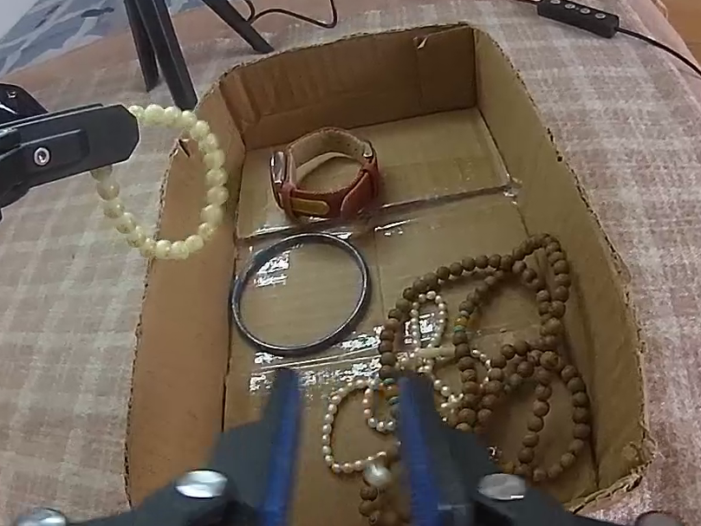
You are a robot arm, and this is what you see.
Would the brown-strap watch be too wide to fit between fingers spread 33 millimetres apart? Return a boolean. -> true
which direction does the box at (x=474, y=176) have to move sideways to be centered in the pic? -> left
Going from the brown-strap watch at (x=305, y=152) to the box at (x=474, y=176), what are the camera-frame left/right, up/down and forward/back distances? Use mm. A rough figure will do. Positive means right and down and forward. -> (93, 15, -19)
